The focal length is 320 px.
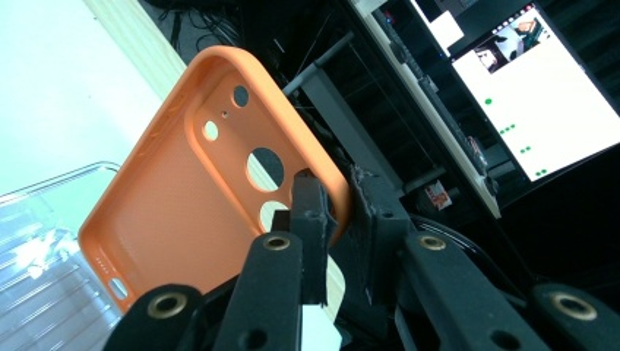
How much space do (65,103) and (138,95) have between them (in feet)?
0.208

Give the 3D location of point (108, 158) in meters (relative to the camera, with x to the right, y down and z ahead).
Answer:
(-0.152, -0.012, 0.239)

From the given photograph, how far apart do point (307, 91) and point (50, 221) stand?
150.5 centimetres

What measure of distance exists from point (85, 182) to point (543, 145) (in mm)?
1438

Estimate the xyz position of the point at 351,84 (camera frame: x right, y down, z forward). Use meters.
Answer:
(0.215, -0.461, 1.615)

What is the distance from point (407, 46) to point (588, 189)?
0.949 meters

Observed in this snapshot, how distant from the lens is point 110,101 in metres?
0.265

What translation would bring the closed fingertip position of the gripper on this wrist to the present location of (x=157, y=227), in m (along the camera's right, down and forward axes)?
(-0.080, 0.018, 0.036)

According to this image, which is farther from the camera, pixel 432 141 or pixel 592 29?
pixel 592 29

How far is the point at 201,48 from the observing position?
60.86 inches

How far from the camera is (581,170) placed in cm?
104.2

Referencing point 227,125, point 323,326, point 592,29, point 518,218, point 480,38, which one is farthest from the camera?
point 592,29

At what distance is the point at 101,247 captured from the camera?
172mm

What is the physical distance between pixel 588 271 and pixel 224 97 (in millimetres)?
1461

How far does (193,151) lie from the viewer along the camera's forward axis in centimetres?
11.6

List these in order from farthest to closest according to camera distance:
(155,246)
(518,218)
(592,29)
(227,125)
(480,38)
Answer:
1. (592,29)
2. (480,38)
3. (518,218)
4. (155,246)
5. (227,125)

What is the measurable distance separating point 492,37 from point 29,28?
1417 millimetres

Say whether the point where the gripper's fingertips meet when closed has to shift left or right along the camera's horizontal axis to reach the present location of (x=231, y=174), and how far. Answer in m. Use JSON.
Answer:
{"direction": "left", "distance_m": 0.037}

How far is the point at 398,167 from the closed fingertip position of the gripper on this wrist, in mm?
1628

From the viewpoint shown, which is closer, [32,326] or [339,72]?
[32,326]

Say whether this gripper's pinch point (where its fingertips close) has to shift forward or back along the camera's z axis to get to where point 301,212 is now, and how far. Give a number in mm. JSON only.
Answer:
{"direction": "back", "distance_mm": 37}

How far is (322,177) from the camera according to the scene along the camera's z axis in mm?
91

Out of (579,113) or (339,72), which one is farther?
(339,72)

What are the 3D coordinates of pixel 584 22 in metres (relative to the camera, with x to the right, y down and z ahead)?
(1.240, -0.686, 1.426)

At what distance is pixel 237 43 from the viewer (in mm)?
1825

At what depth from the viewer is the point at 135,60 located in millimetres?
334

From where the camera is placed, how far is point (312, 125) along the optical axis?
191.6cm
